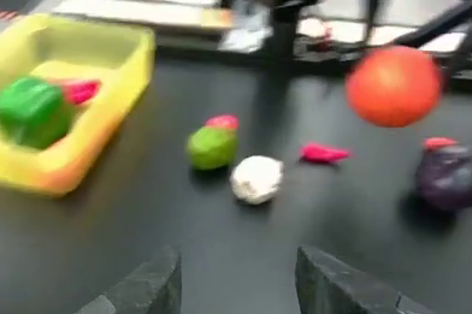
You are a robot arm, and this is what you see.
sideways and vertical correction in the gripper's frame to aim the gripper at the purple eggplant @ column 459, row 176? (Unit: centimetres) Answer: right: 22.7 cm, down: 5.3 cm
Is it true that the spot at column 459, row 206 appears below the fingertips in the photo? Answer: no
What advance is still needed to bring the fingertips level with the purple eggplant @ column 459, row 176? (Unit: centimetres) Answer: 25.0 cm
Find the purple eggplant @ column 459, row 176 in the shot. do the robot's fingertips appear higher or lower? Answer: lower
